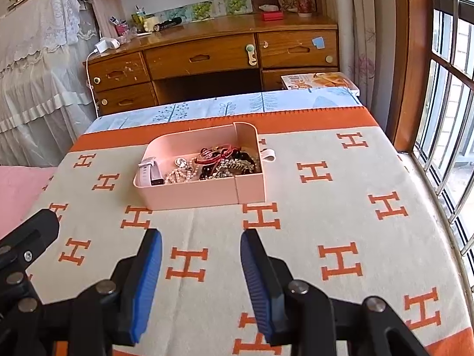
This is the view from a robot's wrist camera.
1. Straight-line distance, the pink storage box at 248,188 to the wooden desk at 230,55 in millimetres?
865 mm
